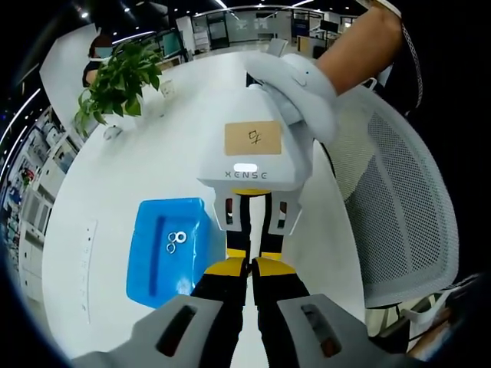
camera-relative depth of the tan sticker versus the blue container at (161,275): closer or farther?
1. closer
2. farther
1. closer
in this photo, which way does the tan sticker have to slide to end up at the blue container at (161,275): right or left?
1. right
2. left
2. left
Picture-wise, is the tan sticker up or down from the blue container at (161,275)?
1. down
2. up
2. up
